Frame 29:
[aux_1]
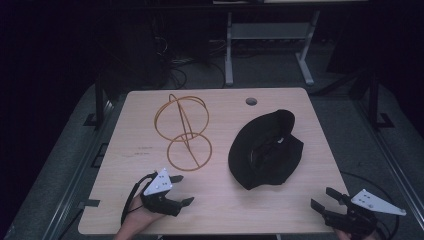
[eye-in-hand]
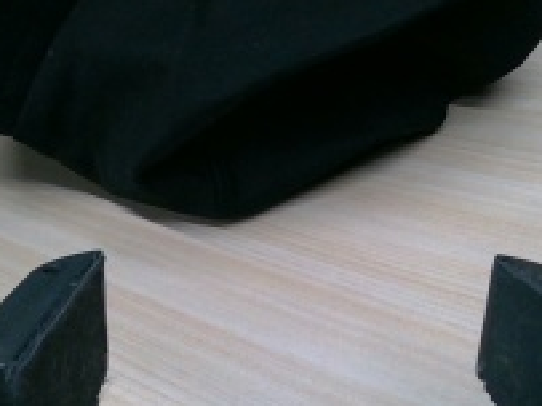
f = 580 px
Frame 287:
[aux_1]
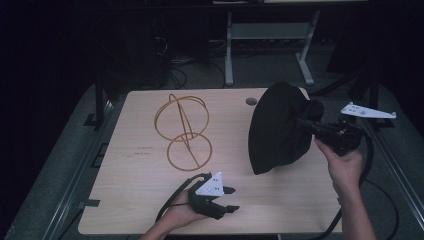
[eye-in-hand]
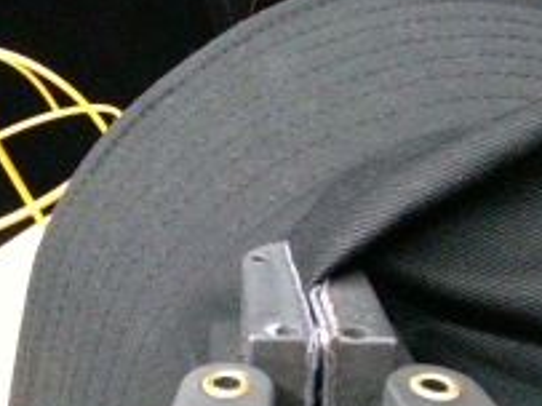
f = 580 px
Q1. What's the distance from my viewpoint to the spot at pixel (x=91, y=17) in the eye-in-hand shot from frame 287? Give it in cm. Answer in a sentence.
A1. The camera depth at the spot at pixel (x=91, y=17) in the eye-in-hand shot from frame 287 is 135.6 centimetres.

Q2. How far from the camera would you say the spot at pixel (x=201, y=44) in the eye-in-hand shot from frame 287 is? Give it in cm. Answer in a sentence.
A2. The camera depth at the spot at pixel (x=201, y=44) in the eye-in-hand shot from frame 287 is 160.3 centimetres.

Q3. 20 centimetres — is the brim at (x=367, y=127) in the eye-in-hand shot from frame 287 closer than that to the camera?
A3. Yes.

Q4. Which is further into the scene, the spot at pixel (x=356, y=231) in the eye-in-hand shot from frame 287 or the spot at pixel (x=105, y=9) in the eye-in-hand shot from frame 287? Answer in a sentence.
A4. Comparing the spot at pixel (x=105, y=9) in the eye-in-hand shot from frame 287 and the spot at pixel (x=356, y=231) in the eye-in-hand shot from frame 287, the more distant object is the spot at pixel (x=105, y=9) in the eye-in-hand shot from frame 287.

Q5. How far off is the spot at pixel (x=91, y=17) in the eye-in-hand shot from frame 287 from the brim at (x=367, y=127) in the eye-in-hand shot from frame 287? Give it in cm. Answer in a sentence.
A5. In the real scene, the brim at (x=367, y=127) in the eye-in-hand shot from frame 287 and the spot at pixel (x=91, y=17) in the eye-in-hand shot from frame 287 are separated by 135.7 centimetres, point to point.

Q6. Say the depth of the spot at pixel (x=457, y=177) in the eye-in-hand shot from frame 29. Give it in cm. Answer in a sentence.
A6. Seen from the camera, the spot at pixel (x=457, y=177) in the eye-in-hand shot from frame 29 lies at a depth of 21.4 centimetres.

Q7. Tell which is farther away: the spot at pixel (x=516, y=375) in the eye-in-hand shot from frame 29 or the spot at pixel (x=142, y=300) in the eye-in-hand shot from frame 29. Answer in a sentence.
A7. Between the spot at pixel (x=142, y=300) in the eye-in-hand shot from frame 29 and the spot at pixel (x=516, y=375) in the eye-in-hand shot from frame 29, the one that lies farther from the camera is the spot at pixel (x=142, y=300) in the eye-in-hand shot from frame 29.

